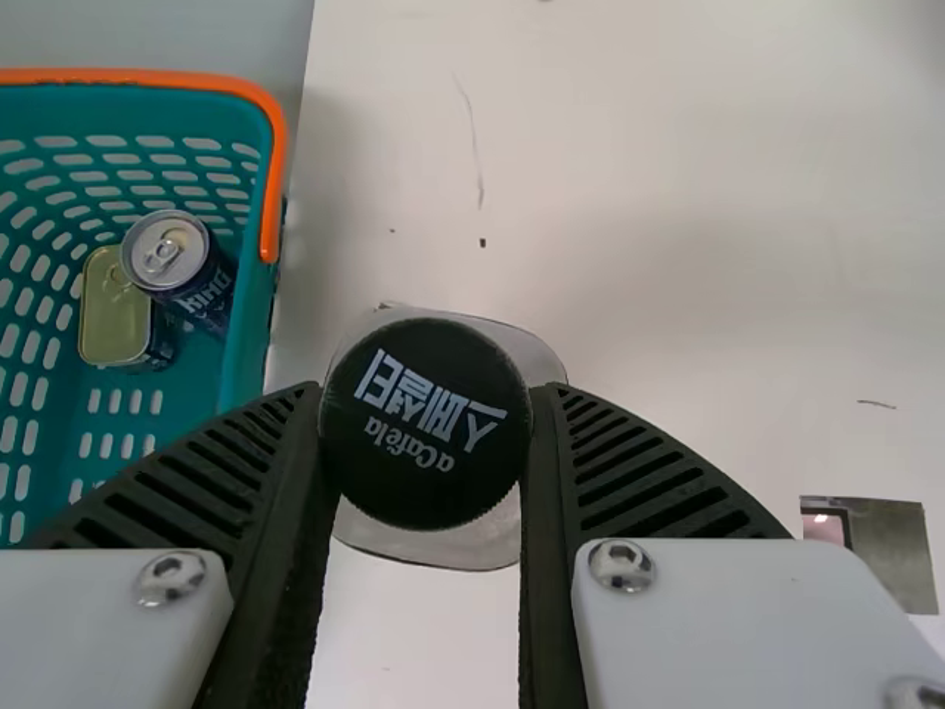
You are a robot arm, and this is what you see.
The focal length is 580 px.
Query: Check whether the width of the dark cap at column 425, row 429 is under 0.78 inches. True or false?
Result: False
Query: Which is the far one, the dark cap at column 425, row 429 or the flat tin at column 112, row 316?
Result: The flat tin
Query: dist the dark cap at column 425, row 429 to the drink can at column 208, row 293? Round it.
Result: 12 inches
